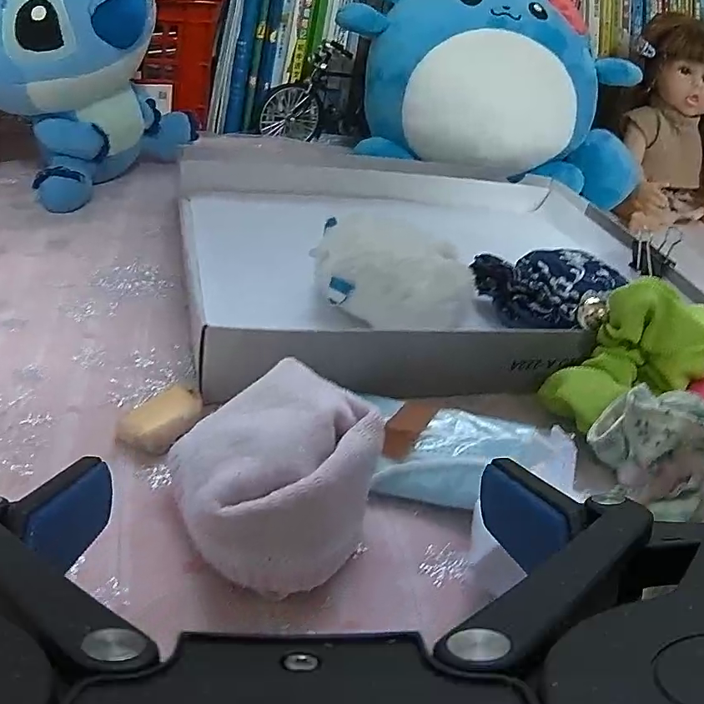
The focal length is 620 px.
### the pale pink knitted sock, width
64 mm.

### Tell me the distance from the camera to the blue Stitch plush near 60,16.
309 mm.

